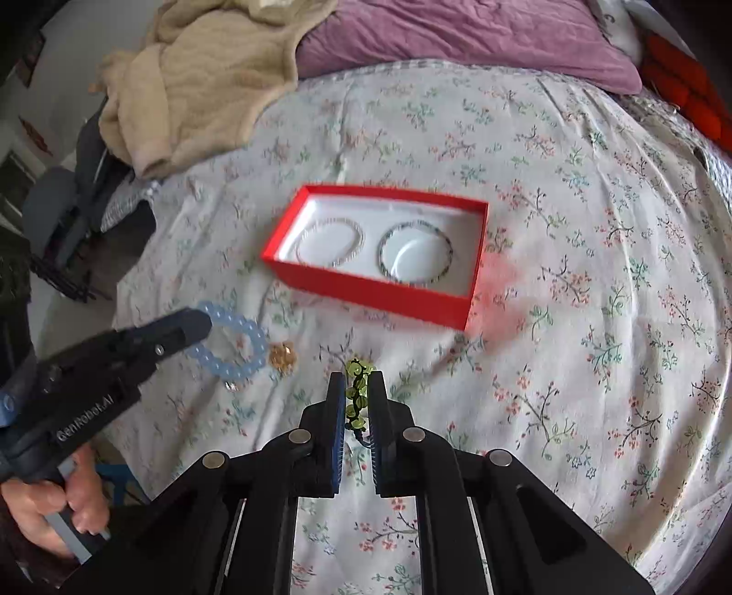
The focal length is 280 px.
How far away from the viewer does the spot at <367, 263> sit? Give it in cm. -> 23.4 centimeters
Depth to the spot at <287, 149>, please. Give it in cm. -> 38.7 centimeters
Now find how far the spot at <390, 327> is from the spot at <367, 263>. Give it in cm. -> 5.7 centimeters
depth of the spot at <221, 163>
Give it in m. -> 0.441 meters
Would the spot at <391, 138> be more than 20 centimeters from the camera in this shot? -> yep
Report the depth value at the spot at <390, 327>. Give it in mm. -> 237 millimeters
